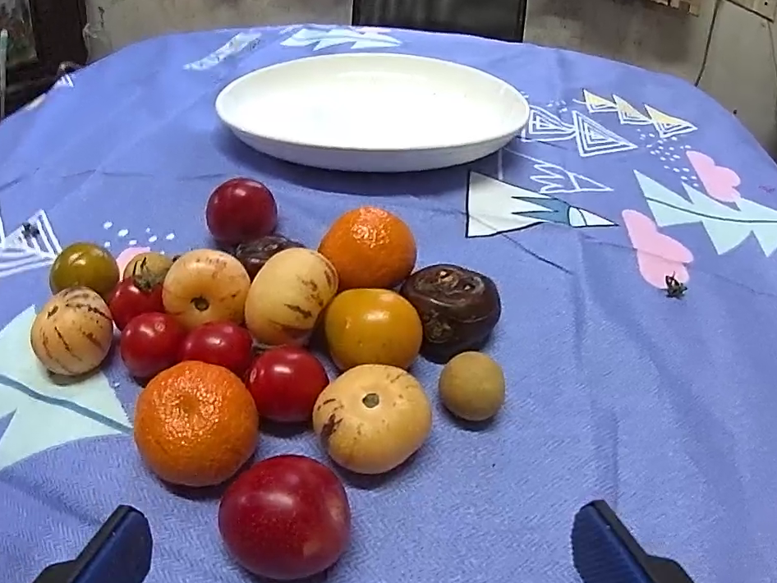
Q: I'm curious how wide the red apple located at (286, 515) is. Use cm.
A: 4.0 centimeters
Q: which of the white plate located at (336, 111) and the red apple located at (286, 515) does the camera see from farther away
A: the white plate
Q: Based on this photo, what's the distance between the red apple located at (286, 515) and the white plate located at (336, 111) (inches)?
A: 15.0 inches
